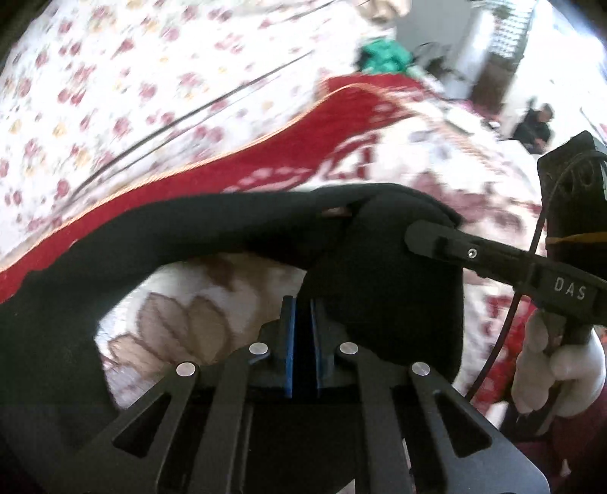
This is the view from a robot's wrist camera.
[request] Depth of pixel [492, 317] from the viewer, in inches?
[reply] 8.1 inches
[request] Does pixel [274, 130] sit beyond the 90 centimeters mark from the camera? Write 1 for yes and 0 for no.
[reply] 0
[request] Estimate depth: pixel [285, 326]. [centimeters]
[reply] 9.3 centimeters
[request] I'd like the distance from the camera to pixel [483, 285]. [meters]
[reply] 0.229 meters
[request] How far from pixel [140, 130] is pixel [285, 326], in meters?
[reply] 0.317 meters
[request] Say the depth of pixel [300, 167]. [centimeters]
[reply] 33.6 centimeters
